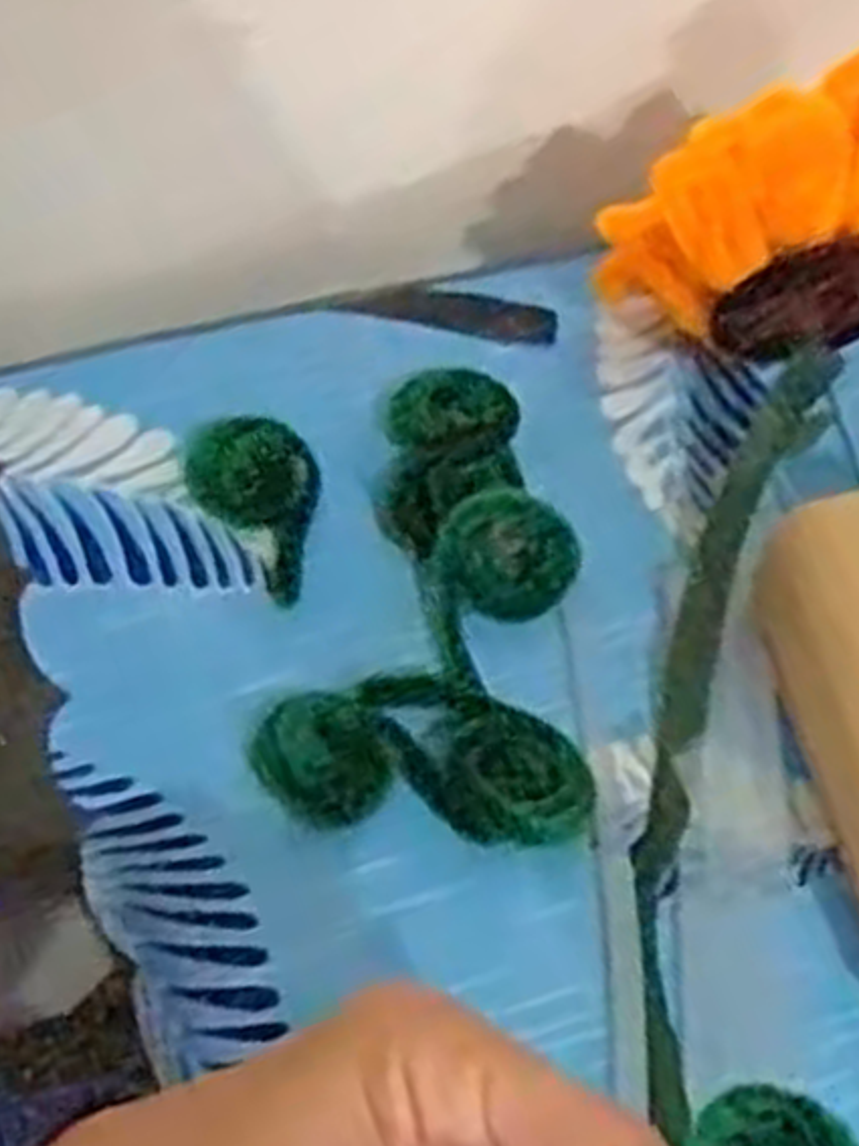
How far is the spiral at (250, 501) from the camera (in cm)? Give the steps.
Edges: (186, 442), (303, 583)
Real span ≈ 5.1 cm
Span in pixels = sqrt((303 - 186)^2 + (583 - 442)^2) = 183 px
Focal length ≈ 1590 px
Distance = focal length * real span / span in pixels = 1590 * 5.1 / 183 = 44.3 cm
